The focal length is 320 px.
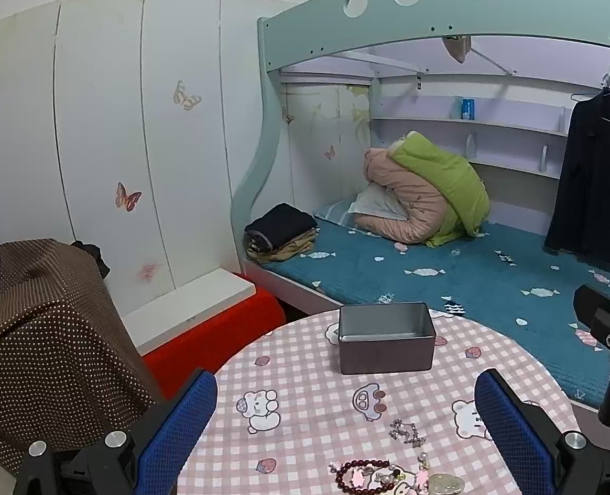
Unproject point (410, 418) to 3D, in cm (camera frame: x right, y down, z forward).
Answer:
(13.4, 22.4, 36.3)

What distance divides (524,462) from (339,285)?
3.918 feet

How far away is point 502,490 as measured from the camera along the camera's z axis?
230 mm

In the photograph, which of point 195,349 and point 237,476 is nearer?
point 237,476

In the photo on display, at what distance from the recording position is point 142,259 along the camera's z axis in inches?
52.37

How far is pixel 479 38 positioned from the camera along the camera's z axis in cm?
137.4

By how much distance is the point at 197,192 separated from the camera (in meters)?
1.45

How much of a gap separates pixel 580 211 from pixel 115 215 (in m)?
2.12

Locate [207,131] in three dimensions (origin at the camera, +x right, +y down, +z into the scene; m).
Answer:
(-0.465, -0.551, 1.401)

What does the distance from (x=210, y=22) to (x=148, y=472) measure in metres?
1.69

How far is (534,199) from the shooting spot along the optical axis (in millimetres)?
1482

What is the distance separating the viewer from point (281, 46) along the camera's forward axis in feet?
4.37

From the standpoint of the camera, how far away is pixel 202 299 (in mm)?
1340

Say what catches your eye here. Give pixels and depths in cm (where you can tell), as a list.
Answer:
- pale green pendant [446,486]: 25.3 cm
- teal mattress [477,280]: 115.9 cm
- dark red bead bracelet [362,476]
- white board [191,307]: 128.7 cm
- open grey metal box [387,337]
- silver chain [406,432]

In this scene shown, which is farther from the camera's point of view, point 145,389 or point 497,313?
point 497,313

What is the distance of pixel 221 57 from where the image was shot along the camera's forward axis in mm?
1325

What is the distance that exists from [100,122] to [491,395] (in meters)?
1.46

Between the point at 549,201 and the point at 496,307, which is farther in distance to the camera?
the point at 549,201
